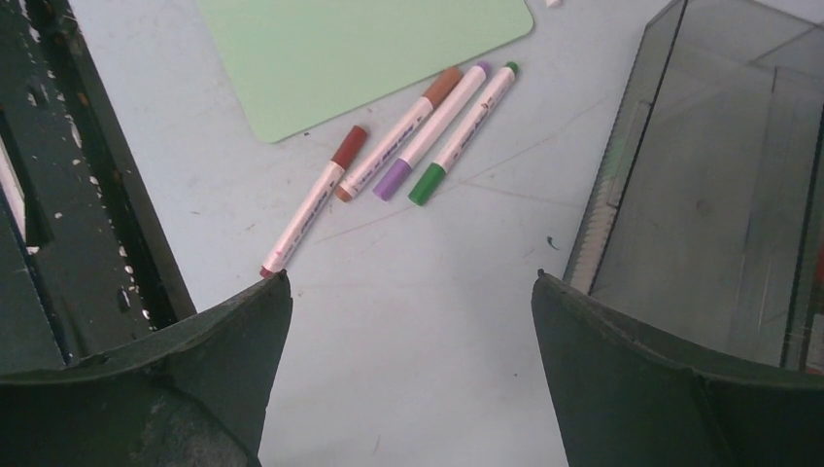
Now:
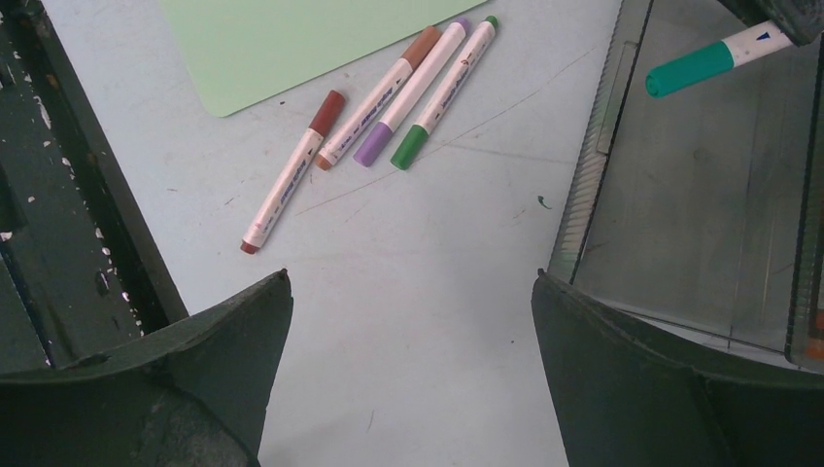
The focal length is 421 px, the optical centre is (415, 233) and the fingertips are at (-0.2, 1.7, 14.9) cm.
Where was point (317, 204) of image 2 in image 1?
[335, 234]
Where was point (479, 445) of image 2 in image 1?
out of view
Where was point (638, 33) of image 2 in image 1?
[652, 93]
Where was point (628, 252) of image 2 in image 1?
[631, 294]
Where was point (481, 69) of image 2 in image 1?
[499, 112]
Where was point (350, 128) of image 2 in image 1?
[371, 163]
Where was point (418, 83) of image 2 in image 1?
[439, 122]
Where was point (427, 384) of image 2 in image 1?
[433, 412]
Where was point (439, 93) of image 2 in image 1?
[459, 134]
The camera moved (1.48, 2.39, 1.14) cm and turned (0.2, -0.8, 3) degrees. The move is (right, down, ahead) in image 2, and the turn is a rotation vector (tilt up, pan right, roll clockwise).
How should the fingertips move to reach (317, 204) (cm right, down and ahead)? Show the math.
Same point in image 1: (335, 234)
Lens distortion: small
Without the rotation = (335, 234) rotated by (-0.2, 0.8, -3) degrees = (341, 239)
Shift in y = 239 − 204 = 35 px
Pixels from centre = 239 − 233 = 6 px
Depth = (focal length × move down − pixels from centre × move ahead) / shift = (421 × 2.39 − 6 × 1.14) / 35 = (1006.19 − 6.84) / 35 = 999.35 / 35 = 28.6 cm
Right of the camera = (x − centre x) × depth / focal length = (317 − 415) × 28.6 / 421 = -6.7 cm
Down from the camera = (y − centre y) × depth / focal length = (204 − 233) × 28.6 / 421 = -2.0 cm
From the fingertips = (right, down, depth) − fingertips = (-6.7, -2.0, 28.6) − (-0.2, 1.7, 14.9) = (-6.5, -3.7, 13.7) cm
Would the fingertips close on that exact spot? no
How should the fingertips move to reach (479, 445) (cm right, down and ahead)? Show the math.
Same point in image 1: out of view, so can't triangulate
Depth by eye ≈ 28.2 cm
Right of the camera = (x − centre x) × depth / focal length = (479 − 415) × 28.2 / 421 = 4.3 cm
Down from the camera = (y − centre y) × depth / focal length = (445 − 233) × 28.2 / 421 = 14.2 cm
From the fingertips = (right, down, depth) − fingertips = (4.3, 14.2, 28.2) − (-0.2, 1.7, 14.9) = (4.5, 12.5, 13.3) cm
Would the fingertips close on that exact spot? no
